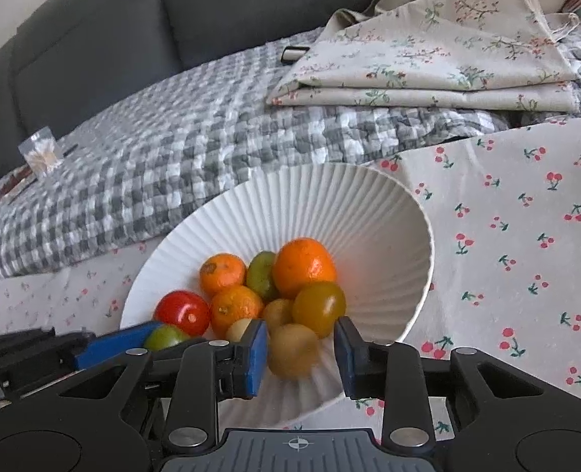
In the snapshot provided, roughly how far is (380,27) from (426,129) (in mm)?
231

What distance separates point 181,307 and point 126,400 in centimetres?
15.9

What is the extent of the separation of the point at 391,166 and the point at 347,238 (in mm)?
75

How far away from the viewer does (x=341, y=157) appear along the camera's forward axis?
0.319m

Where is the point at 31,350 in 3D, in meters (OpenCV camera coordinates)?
(-0.125, 0.055, 0.145)

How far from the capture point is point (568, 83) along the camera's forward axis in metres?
0.252

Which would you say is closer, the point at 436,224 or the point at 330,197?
the point at 436,224

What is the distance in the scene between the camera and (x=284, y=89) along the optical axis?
0.355 meters

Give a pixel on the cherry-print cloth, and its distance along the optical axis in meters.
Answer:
(577, 240), 0.187 meters

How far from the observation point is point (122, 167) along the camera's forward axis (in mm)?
415

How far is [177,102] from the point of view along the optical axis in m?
0.565

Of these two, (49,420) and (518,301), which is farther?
(518,301)

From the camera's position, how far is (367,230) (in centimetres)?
24.5

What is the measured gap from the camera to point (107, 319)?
320 millimetres

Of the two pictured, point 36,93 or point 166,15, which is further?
point 36,93

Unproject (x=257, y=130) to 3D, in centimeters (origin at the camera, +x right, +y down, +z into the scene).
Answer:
(-3.3, -10.5, 36.7)

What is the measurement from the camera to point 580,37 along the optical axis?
0.284m

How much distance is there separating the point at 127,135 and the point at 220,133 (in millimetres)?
196
